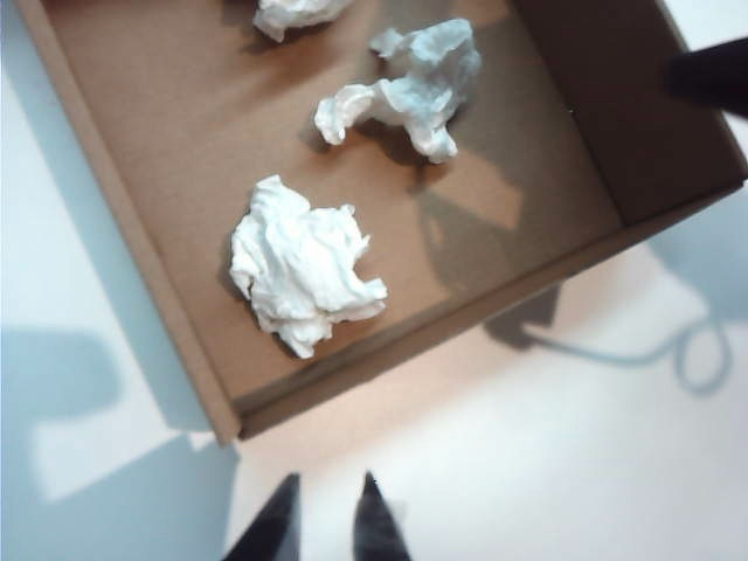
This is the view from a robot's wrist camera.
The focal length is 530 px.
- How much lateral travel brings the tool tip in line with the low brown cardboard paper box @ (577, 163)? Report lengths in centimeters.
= right: 9.8
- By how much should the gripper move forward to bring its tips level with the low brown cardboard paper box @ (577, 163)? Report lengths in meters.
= 0.180
